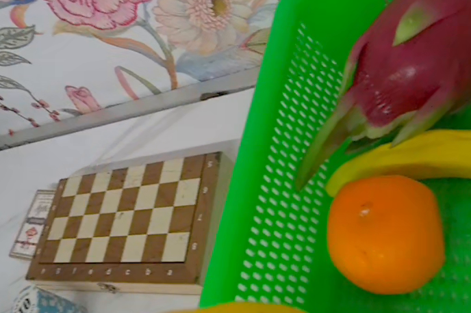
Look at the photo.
Could you tell me the width of the orange @ column 383, row 225?
Options: 12.9 cm | 6.8 cm
6.8 cm
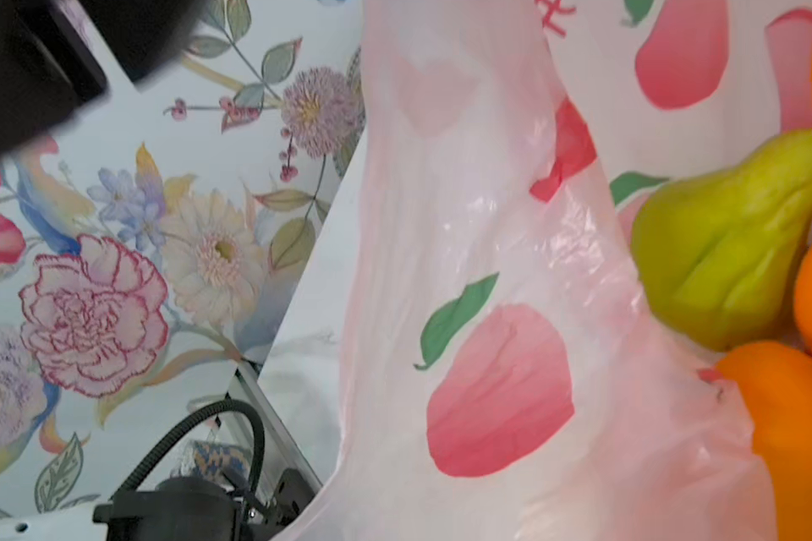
Could you tell me the width of the yellow-green fruit @ column 718, row 233?
Options: 5.8 cm | 10.1 cm
5.8 cm
